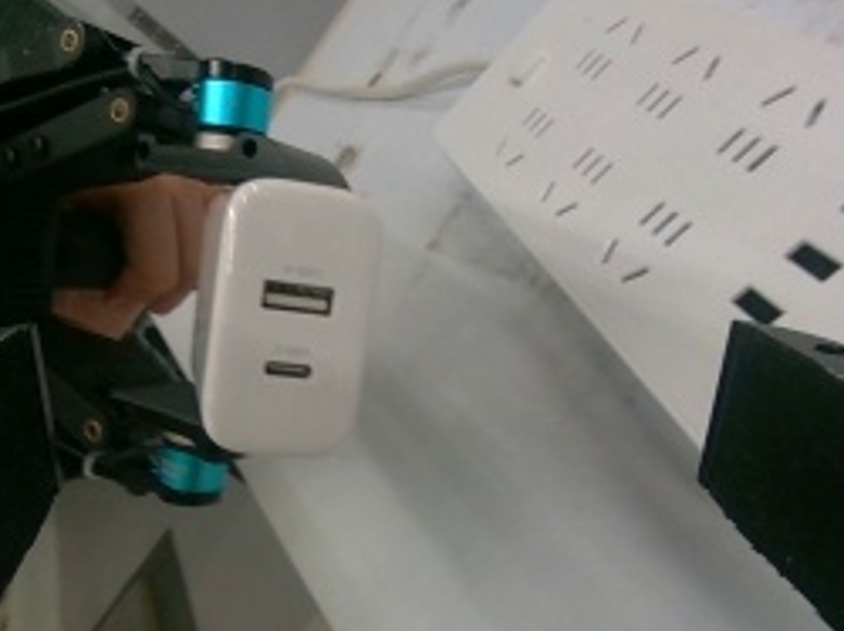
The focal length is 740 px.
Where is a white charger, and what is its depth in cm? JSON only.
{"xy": [292, 234], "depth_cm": 12.4}
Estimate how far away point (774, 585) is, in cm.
16.1
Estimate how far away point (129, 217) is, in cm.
22.9
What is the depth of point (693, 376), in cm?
16.6
